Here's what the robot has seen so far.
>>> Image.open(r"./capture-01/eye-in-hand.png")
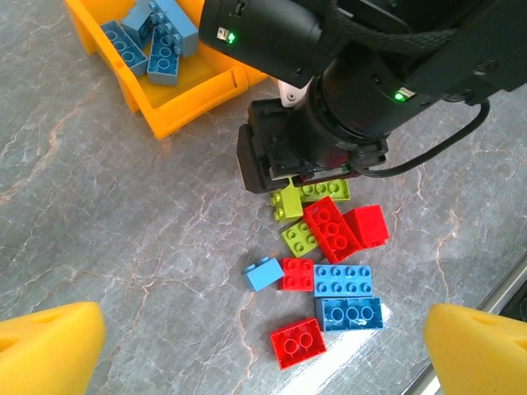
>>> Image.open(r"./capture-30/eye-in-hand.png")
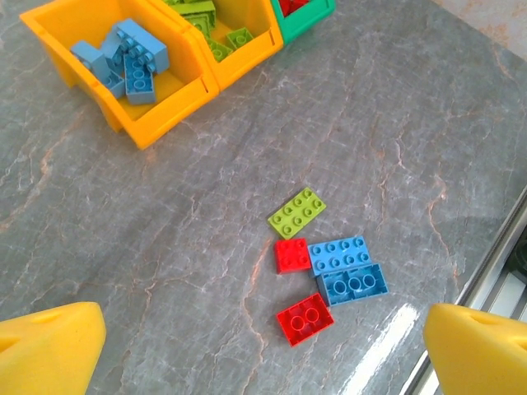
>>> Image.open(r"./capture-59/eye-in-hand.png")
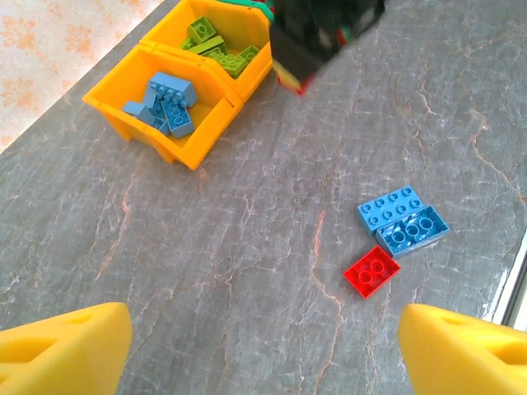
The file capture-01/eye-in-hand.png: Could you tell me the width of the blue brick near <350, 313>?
approx. 0.031 m
